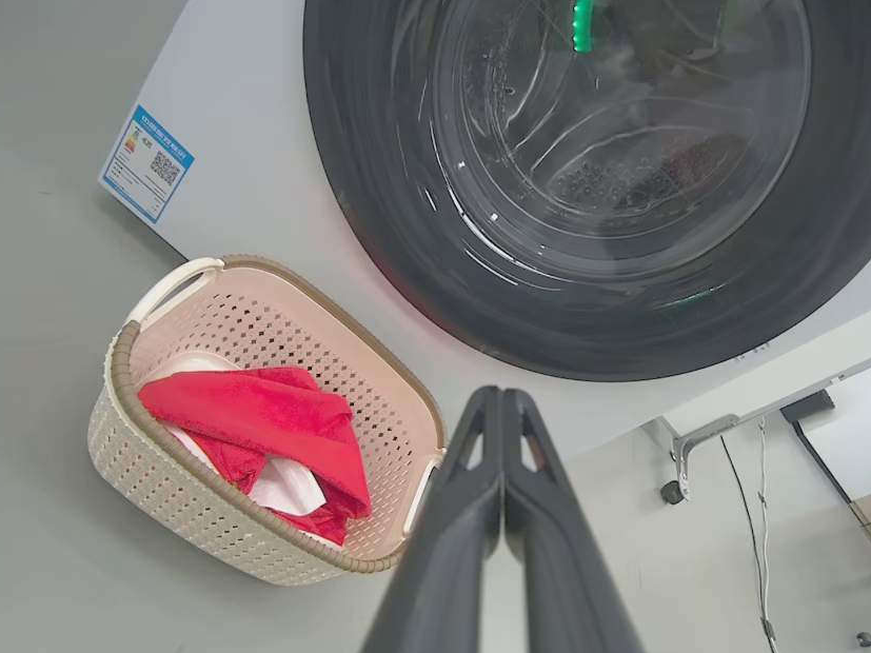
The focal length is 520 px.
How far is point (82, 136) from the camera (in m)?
0.538
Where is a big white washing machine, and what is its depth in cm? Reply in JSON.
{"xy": [606, 160], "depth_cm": 44.4}
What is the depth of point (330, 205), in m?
0.470
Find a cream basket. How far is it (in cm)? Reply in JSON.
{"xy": [250, 318], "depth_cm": 49.7}
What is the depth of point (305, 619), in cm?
46.0
